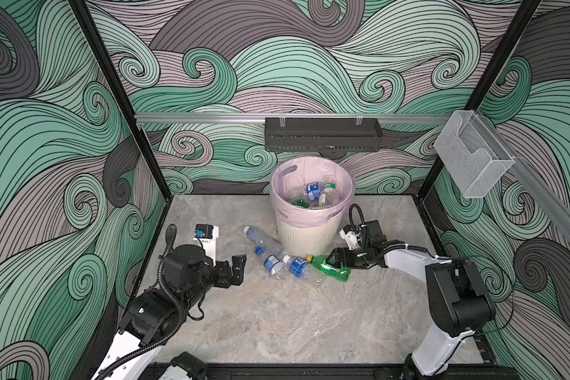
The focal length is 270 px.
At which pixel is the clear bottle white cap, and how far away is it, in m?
(261, 239), 1.025 m
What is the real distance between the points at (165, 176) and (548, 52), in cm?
132.8
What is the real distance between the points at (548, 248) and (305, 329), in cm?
68.9
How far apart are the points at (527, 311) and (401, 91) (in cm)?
76.5
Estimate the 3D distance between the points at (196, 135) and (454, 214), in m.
1.057
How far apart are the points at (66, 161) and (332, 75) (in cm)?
81.3
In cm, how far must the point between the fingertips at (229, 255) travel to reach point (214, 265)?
10.5
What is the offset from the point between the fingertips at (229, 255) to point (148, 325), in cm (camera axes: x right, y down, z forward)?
-7.8, 7.6, -26.2
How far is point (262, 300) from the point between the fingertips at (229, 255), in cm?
29.5
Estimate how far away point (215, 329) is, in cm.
85.3
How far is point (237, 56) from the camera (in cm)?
82.9
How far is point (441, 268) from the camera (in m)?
0.511
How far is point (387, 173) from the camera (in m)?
1.188
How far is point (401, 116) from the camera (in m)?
0.971
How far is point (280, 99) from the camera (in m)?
0.920
